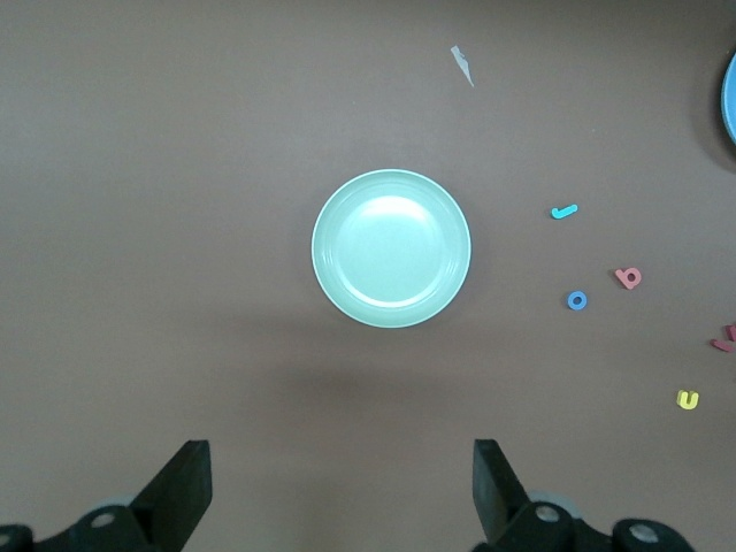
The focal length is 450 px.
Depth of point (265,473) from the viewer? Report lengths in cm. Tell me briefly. Maybe 61.8 centimeters.
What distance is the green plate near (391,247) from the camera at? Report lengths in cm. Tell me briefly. Its depth is about 57.5 centimeters.
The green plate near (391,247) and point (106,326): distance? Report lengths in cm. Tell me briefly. The distance is about 39.6 centimeters.
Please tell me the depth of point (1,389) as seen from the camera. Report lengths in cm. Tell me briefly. 60.6 centimeters, roughly.
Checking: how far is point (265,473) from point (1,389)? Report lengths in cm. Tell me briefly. About 37.8 centimeters, straight-line.
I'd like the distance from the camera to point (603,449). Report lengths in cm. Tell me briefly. 61.1 centimeters from the camera.
